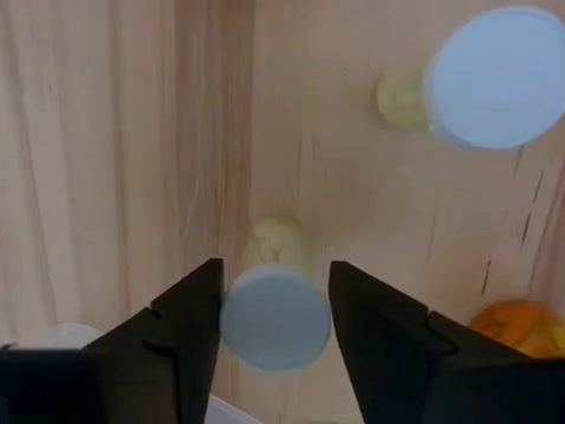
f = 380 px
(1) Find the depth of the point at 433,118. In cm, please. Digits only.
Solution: 7.9
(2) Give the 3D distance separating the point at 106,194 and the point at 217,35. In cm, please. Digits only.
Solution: 7.2
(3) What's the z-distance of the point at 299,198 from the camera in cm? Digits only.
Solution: 14.4
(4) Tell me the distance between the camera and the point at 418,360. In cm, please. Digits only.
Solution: 6.5
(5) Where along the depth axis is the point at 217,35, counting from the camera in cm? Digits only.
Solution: 13.0
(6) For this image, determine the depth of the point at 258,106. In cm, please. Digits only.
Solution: 13.6
